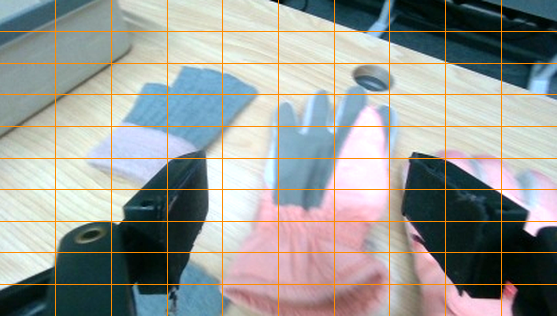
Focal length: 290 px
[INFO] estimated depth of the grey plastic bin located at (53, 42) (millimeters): 269
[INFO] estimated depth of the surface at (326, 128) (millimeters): 261
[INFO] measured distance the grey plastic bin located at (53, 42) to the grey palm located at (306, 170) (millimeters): 264
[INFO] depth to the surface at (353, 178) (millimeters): 209
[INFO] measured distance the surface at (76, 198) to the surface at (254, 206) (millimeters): 149
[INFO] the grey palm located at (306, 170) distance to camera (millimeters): 216
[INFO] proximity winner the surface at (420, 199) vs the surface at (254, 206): surface at (420, 199)
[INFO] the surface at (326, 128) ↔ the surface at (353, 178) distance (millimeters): 67
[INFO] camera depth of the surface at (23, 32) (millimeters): 244
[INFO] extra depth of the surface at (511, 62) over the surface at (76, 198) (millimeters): 1164
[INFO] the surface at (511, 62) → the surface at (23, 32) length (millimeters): 1807
